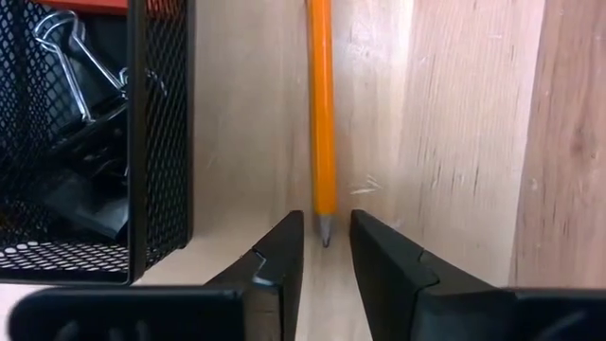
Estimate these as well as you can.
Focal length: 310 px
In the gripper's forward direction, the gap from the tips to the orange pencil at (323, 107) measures 0.5 cm.
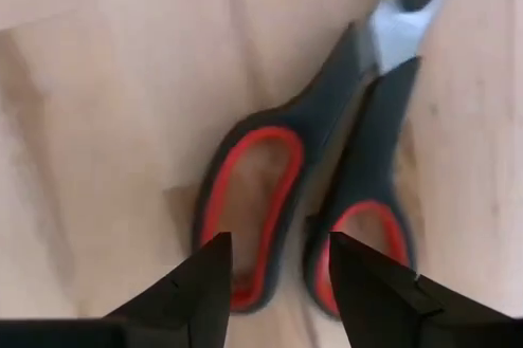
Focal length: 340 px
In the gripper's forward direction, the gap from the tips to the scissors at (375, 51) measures 1.8 cm.
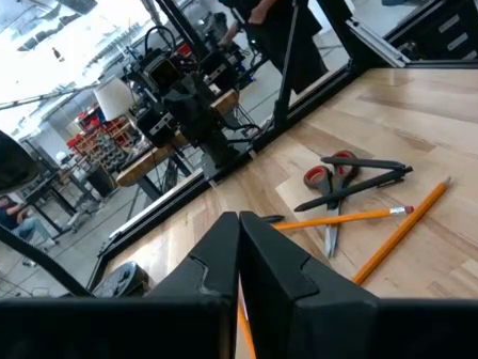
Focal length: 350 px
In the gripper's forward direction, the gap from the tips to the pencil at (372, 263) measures 17.1 cm.
